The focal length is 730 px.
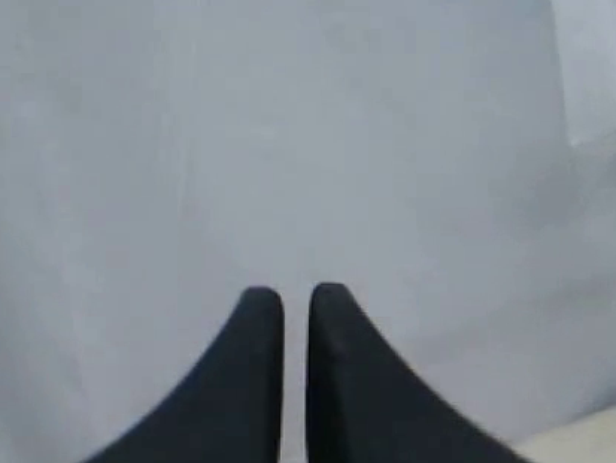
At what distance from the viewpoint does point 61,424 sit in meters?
0.731

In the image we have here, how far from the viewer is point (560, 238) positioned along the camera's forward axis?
717 mm

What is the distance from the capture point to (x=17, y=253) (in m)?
0.700

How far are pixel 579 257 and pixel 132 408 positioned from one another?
45.4cm

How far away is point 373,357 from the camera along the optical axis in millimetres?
92

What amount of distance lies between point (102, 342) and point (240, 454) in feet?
2.247

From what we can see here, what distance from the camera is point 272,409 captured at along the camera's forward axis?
8.2 centimetres

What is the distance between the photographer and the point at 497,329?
2.394 feet

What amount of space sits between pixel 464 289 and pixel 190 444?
2.206ft

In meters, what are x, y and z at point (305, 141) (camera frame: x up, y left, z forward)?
(0.086, 0.003, 0.693)

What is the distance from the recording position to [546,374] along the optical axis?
73.8 cm

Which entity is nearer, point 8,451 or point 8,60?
point 8,60

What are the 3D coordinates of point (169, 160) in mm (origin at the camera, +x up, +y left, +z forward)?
(67, 132, 691)

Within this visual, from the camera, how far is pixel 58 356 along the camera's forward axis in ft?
2.361

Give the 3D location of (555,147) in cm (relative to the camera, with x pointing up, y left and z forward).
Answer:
(8.0, -23.2, 70.2)

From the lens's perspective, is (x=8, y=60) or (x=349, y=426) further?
(x=8, y=60)

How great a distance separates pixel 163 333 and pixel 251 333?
644 mm

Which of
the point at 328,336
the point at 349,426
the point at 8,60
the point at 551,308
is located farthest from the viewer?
the point at 551,308

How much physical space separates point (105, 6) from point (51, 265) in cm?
25.1

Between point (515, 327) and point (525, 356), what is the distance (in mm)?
29

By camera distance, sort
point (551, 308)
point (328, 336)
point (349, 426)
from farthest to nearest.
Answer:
point (551, 308) → point (328, 336) → point (349, 426)

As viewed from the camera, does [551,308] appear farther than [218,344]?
Yes

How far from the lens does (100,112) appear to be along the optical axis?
68.1 centimetres
